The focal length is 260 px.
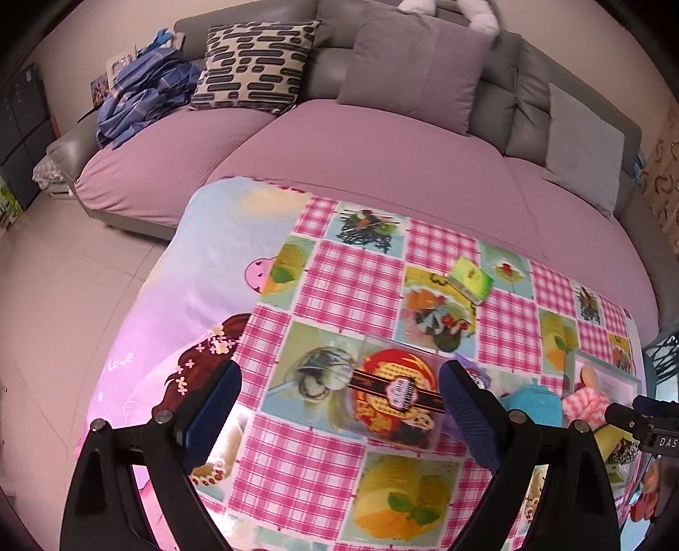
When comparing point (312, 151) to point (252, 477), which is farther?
point (312, 151)

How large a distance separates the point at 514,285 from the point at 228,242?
452 mm

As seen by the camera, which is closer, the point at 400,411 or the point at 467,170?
the point at 400,411

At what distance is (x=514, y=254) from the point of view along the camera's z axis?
392mm

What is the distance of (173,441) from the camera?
6.0cm

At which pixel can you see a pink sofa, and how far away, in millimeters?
(382, 169), 490 millimeters

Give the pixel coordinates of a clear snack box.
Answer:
[394, 396]

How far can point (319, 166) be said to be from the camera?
0.481 meters

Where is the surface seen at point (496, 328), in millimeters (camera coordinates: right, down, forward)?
(223, 51, 318)

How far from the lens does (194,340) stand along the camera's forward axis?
276 mm

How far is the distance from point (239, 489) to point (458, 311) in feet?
1.142

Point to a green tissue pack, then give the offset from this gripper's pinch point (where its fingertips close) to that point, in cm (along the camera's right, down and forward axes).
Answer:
(470, 276), offset (18.4, -5.7, 20.0)

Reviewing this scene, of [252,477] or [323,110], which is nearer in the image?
[252,477]

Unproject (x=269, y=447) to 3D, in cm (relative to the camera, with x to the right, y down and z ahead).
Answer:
(-7.2, 16.3, 23.1)

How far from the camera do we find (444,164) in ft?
1.719

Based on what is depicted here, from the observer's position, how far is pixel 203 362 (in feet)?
0.869

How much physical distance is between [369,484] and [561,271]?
564 mm

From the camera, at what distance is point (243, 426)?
0.239 meters

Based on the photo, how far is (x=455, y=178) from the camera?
50.2 centimetres

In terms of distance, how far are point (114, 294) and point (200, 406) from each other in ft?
3.605
